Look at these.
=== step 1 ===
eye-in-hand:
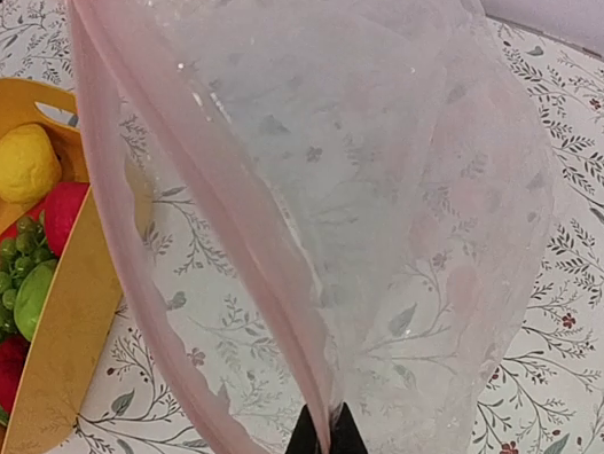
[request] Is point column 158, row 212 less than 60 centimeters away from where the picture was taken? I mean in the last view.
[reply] Yes.
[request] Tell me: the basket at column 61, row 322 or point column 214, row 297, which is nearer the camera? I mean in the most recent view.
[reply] basket at column 61, row 322
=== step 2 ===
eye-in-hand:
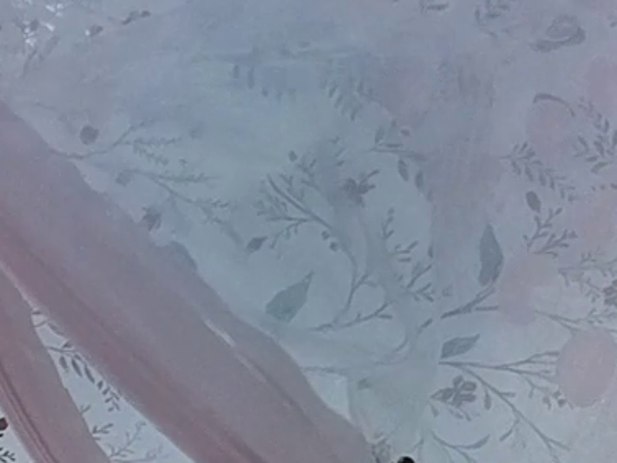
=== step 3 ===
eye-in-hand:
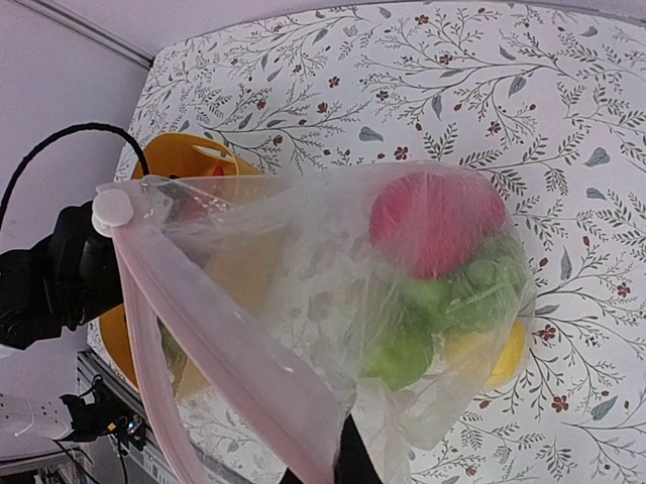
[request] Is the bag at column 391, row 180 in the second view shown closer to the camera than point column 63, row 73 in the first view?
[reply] Yes.
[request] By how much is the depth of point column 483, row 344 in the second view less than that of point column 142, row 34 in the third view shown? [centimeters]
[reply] 34.0
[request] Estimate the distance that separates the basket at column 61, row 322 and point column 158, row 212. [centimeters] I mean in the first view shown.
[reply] 14.0
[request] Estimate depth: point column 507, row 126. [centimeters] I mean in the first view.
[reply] 32.8
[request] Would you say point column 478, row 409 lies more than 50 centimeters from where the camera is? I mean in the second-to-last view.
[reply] No.
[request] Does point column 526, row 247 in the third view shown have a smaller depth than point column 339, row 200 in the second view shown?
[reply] No.
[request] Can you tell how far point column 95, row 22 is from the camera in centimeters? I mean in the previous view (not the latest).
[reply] 26.8
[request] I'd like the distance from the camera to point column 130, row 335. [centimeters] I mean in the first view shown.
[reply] 30.9
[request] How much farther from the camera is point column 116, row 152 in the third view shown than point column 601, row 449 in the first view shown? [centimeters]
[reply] 43.9
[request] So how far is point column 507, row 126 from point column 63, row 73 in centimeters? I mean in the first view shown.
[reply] 49.9
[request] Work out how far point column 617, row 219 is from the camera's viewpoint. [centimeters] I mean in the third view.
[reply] 25.2
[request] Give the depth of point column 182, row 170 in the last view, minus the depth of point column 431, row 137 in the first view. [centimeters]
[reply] 14.4
